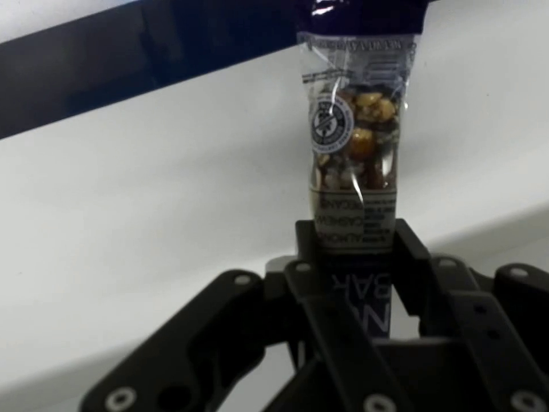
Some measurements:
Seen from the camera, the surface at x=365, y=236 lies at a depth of 0.149 m.
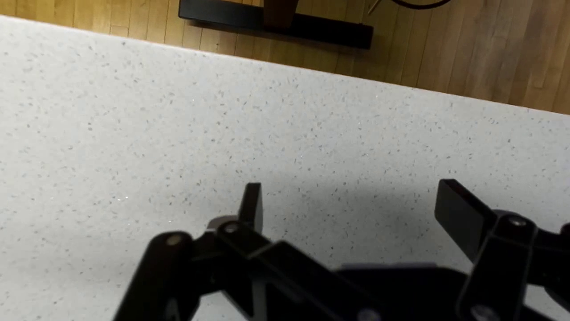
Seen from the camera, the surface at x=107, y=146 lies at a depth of 0.274 m.
